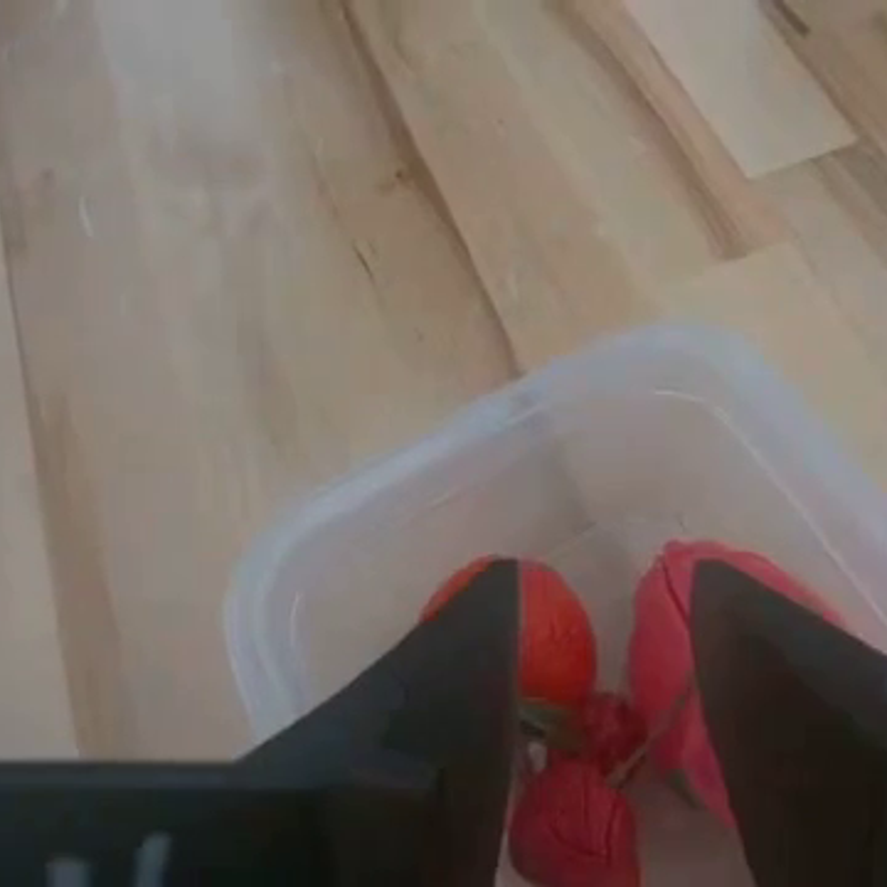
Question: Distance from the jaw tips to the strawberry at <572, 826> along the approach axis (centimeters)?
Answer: approximately 1.3 centimeters

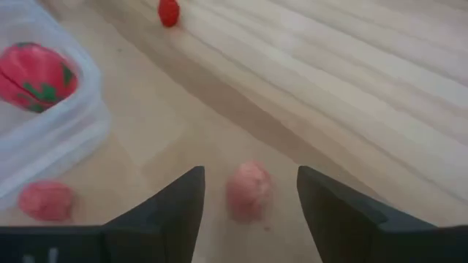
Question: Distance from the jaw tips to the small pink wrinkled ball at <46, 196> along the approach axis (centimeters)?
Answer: approximately 1.6 centimeters

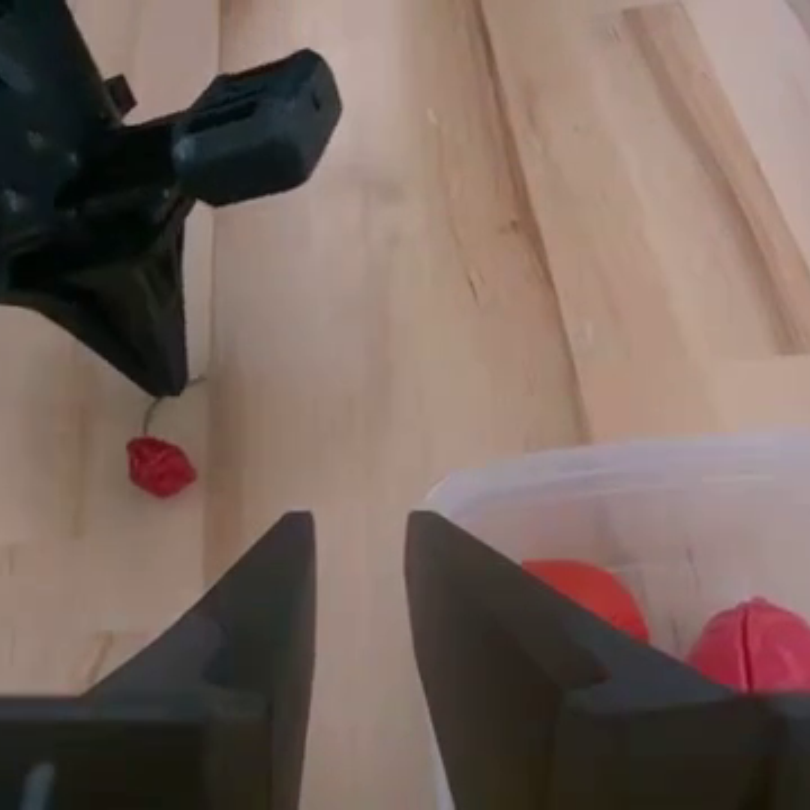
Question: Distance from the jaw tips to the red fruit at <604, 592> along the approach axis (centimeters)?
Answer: approximately 7.4 centimeters

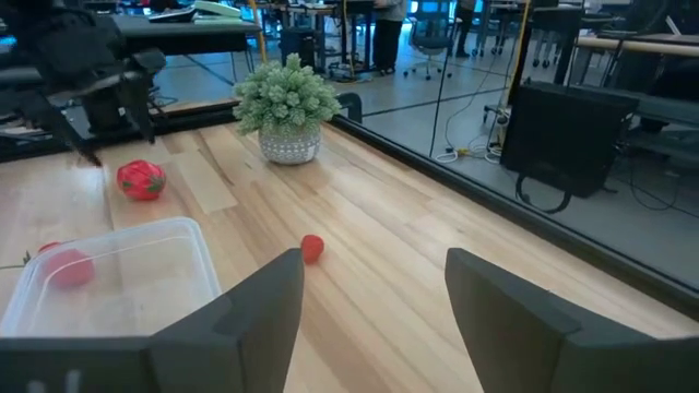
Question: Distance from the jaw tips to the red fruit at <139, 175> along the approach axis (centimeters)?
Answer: approximately 31.0 centimeters

